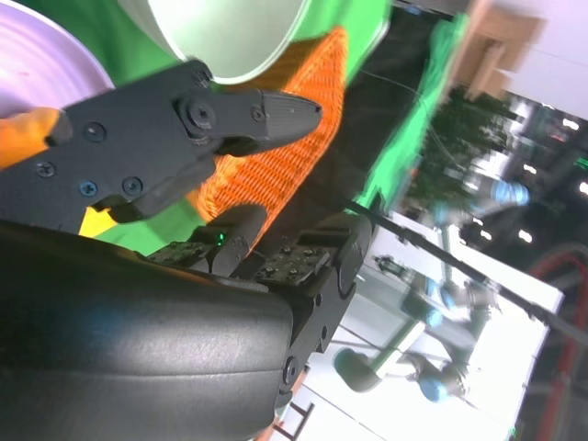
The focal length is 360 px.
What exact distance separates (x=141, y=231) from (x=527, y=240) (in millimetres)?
5440

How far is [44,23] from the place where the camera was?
200 millimetres

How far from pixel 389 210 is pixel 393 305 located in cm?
52.3

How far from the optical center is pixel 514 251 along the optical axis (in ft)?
15.599

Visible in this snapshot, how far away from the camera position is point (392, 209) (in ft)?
6.589

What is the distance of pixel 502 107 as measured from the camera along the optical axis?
4105 millimetres

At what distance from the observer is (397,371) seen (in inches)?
60.77

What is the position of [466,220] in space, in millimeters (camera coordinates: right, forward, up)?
(767, 1628, -3)

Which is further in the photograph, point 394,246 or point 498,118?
point 498,118

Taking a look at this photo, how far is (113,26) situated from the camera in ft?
0.864

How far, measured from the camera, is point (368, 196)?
3.668 feet

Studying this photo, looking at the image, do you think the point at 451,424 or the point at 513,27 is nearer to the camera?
the point at 451,424

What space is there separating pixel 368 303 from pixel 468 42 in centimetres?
166.6

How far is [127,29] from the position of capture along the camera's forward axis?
10.76 inches

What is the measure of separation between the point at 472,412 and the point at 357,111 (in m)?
1.516

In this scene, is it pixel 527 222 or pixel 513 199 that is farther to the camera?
pixel 527 222

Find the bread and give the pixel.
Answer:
[27,128]

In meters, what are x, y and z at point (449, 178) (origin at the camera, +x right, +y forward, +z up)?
(0.549, 1.294, 0.148)
